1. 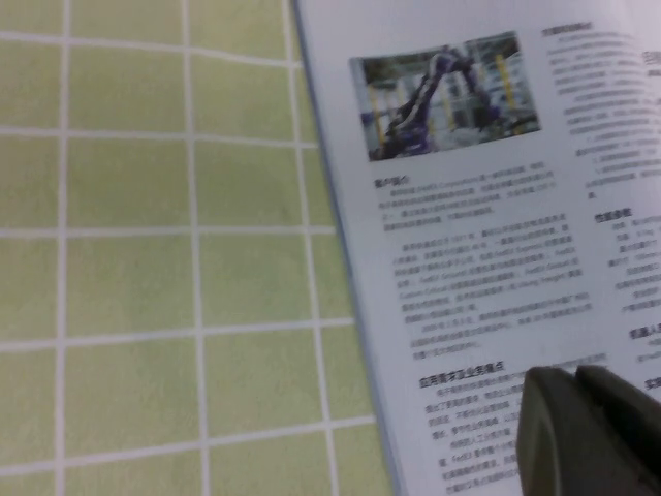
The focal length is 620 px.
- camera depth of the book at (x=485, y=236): 28.8 centimeters
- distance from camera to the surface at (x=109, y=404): 22.4 centimeters
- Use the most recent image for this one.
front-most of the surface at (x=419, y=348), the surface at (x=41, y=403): The surface at (x=41, y=403)
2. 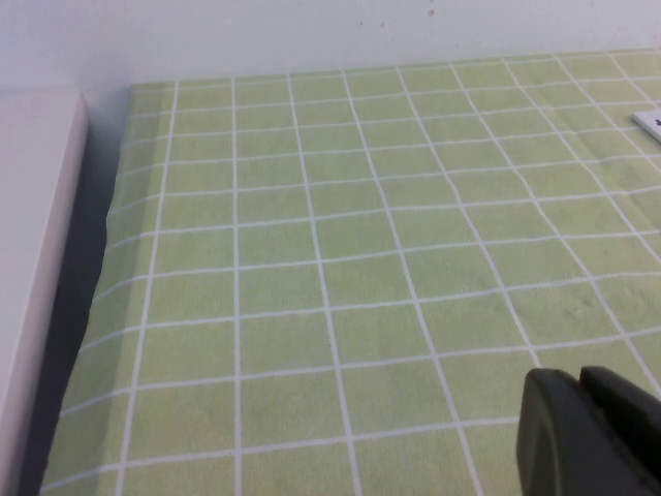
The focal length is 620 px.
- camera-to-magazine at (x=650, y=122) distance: 49.2 centimeters
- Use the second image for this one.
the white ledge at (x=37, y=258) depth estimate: 38.3 centimeters
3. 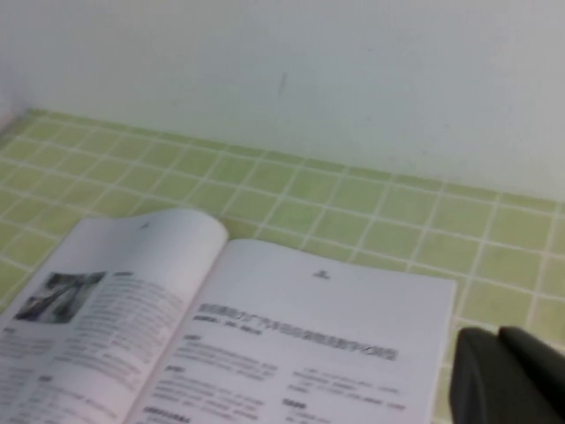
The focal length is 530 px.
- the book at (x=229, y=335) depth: 42.5 centimeters
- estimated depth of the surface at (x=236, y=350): 41.4 centimeters
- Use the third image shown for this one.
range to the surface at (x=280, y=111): 54.3 centimeters
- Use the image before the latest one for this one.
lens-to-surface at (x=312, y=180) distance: 43.9 centimeters
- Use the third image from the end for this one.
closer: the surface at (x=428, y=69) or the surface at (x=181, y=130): The surface at (x=181, y=130)
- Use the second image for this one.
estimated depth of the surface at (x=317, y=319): 33.2 centimeters
